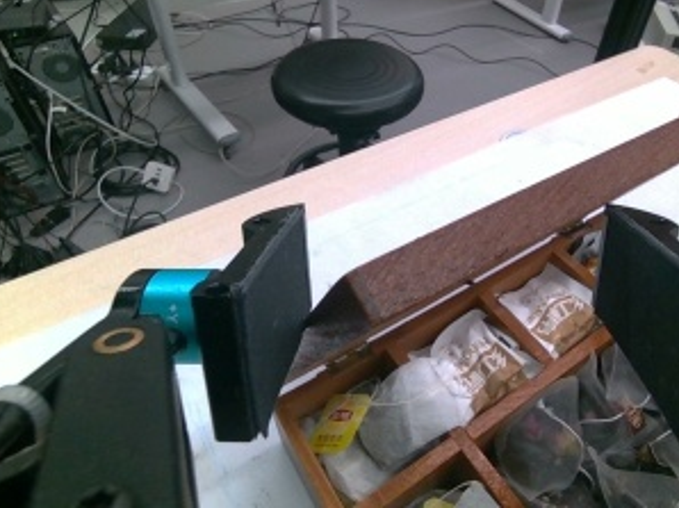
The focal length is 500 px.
Determine the physical width of the tea bag near [550, 304]. Use m.
0.046 m
Please determine how far apart the yellow tag near [331, 438] and the tea bag near [550, 304] are. Use m.
0.143 m
What's the range from the camera to the tea bag near [550, 304] in m?
0.289 m
